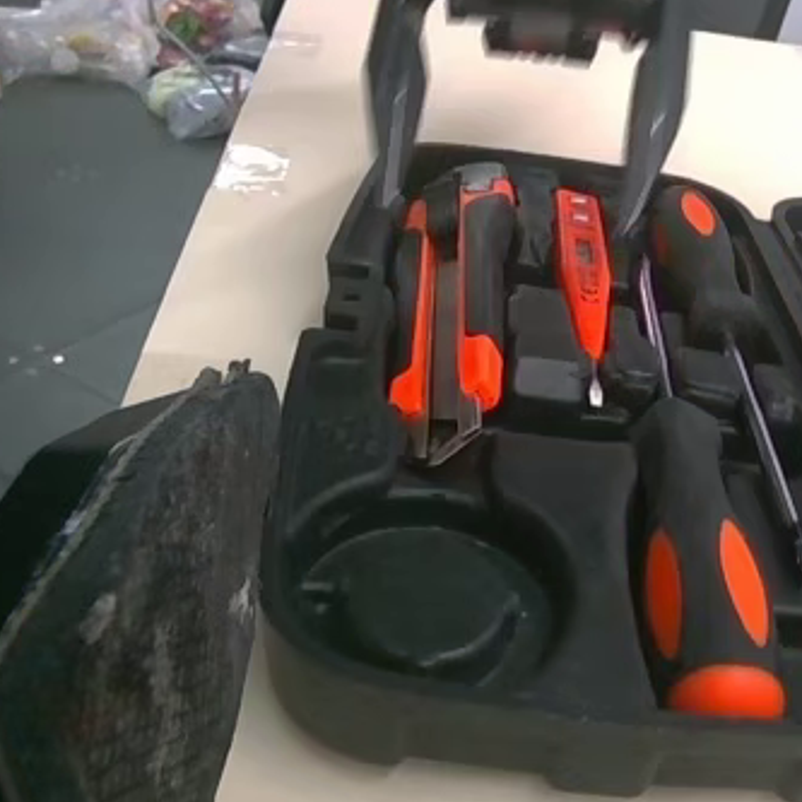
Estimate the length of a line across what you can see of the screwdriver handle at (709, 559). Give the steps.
Physical size ≈ 2.5 cm
Opposite edges: (643, 569), (753, 554)
Size in pixels = √((753 - 643)² + (569 - 554)²) = 111 px
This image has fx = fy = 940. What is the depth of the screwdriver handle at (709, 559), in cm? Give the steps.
Distance from the camera = focal length × physical size / size in pixels = 940 × 2.5 / 111 = 21.2 cm
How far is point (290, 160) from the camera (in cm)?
40.0
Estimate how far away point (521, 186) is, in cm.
36.2
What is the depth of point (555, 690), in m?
0.18
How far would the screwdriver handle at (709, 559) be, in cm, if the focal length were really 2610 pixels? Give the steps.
Distance from the camera = focal length × physical size / size in pixels = 2610 × 2.5 / 111 = 58.8 cm
